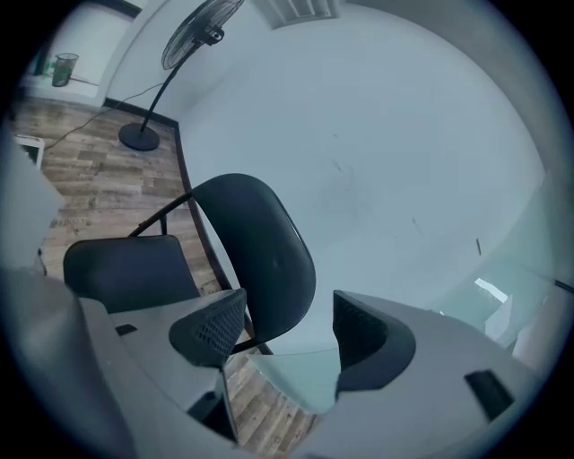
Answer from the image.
### What's the camera depth reading for point (337, 272)? Reply in plain English.
Point (337, 272) appears at a camera distance of 55.6 centimeters.

### depth of the backrest
Reply in plain English.
The backrest is at a depth of 29.2 centimeters.

### Depth to point (249, 168), please. Reply in plain English.
The camera sees point (249, 168) at a depth of 71.4 centimeters.

